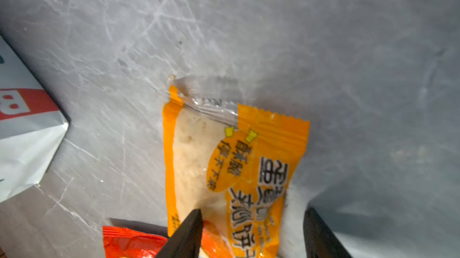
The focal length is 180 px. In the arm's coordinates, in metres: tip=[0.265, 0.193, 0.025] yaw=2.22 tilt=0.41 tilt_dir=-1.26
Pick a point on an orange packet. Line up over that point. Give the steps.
Orange packet: at (234, 170)
Spot straight below the gripper: (250, 218)
Gap right in the picture: about -0.004 m
Gap up in the picture: about 0.029 m
Picture right, in the arm's axes = (cos(yaw), sin(yaw)) = (cos(2.22), sin(2.22)) = (-0.605, 0.797)
Picture up, in the arm's axes = (-sin(yaw), cos(yaw)) = (-0.797, -0.605)
Move = gap right * picture right + gap up * picture up = -0.004 * (-0.605, 0.797) + 0.029 * (-0.797, -0.605) = (-0.021, -0.021) m
New position = tip + move = (0.265, 0.193) + (-0.021, -0.021) = (0.244, 0.172) m
Length of the move = sqrt((-0.021)^2 + (-0.021)^2) = 0.030 m
Already lined up (within 0.02 m)? 0.030 >= 0.02, so no
